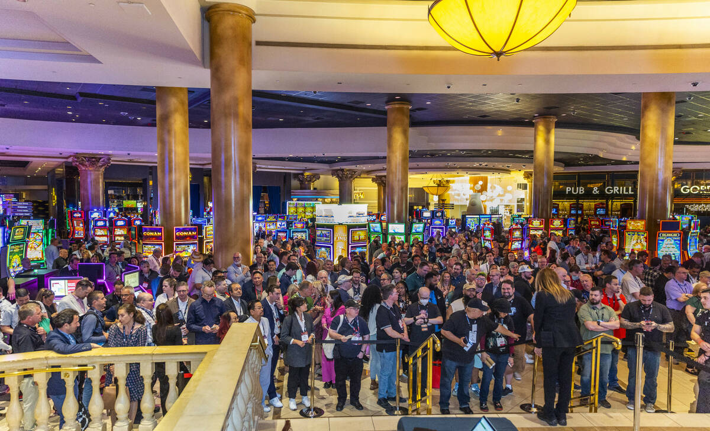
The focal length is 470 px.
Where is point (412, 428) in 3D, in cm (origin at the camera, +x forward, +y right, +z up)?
(230, 28, -105)

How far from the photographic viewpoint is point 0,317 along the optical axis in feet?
17.1

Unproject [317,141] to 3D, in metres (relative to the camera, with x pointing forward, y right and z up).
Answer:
(20.98, -1.68, 3.30)

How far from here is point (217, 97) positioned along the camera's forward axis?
25.2ft

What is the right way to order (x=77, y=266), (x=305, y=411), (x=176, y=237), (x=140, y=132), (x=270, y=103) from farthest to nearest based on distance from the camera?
(x=140, y=132) → (x=270, y=103) → (x=176, y=237) → (x=77, y=266) → (x=305, y=411)

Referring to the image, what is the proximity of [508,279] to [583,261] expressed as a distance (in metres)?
5.72

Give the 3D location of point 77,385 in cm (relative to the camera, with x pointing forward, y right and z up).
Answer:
(397, -235, -144)

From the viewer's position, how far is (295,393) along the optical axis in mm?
5129

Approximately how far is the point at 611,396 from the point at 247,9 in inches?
301

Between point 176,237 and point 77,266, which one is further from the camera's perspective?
point 176,237

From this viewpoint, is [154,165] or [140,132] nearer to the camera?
[140,132]

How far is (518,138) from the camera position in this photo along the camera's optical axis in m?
20.8

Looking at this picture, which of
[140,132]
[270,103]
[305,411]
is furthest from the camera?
[140,132]

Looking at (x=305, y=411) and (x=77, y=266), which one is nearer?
(x=305, y=411)

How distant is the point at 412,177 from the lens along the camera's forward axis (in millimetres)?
44938

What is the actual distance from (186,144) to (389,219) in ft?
23.2

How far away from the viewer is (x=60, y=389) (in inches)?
147

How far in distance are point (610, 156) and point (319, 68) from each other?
827 inches

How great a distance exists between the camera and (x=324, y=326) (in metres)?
5.75

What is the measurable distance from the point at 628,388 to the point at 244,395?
461 centimetres

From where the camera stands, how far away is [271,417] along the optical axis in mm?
4906

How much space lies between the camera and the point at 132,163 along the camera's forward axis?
30.8 metres

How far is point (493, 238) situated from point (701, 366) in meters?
11.4
